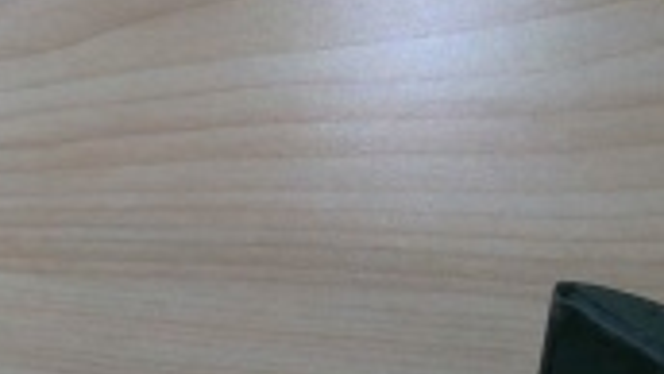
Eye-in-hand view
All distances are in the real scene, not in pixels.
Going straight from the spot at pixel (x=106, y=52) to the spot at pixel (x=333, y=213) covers 7.0 cm.
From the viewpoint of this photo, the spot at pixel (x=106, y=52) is 18.9 cm away.
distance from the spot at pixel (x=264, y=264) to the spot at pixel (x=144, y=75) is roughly 5.9 cm
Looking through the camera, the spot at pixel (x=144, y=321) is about 14.1 cm away.
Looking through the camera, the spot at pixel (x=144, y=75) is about 18.4 cm away.
